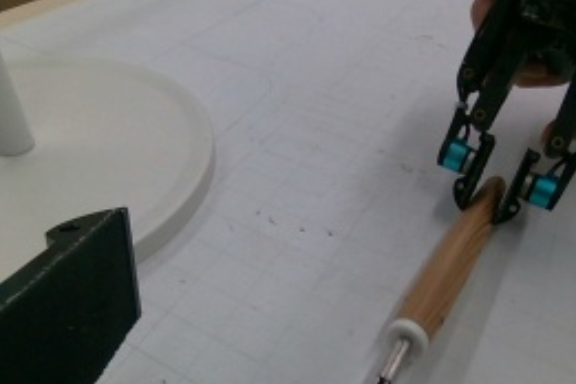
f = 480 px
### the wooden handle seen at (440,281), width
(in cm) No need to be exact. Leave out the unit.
2

